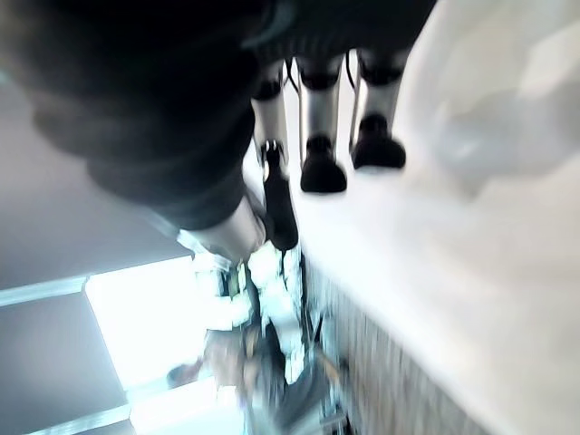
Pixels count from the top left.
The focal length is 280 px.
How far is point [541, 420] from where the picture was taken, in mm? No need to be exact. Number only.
207
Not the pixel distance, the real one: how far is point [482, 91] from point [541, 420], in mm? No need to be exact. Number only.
243
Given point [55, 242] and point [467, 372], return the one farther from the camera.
point [55, 242]
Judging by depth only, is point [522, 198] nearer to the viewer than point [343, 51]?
Nope.
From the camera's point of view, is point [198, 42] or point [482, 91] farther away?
point [482, 91]
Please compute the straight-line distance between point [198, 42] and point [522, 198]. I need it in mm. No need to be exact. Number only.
214
